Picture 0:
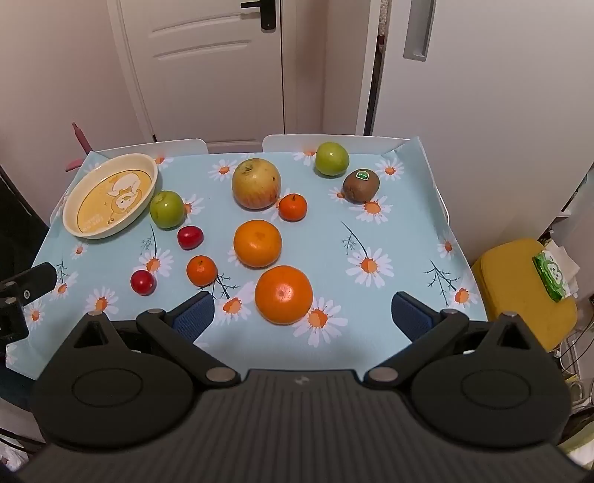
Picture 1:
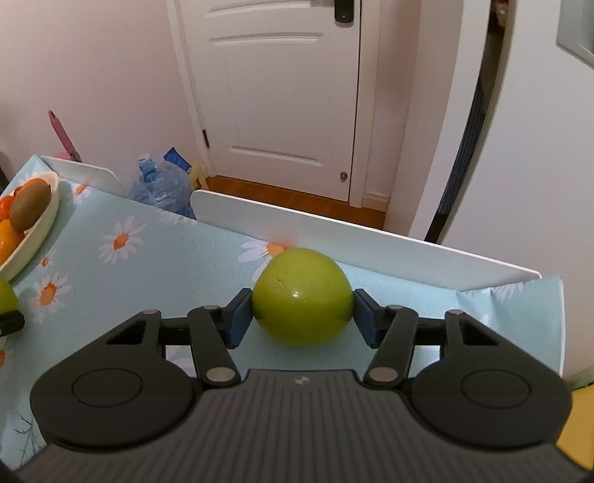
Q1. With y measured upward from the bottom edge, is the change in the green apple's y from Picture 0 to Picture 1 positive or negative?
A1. negative

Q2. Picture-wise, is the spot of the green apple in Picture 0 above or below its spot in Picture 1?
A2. above

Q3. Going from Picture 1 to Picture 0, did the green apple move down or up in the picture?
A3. up

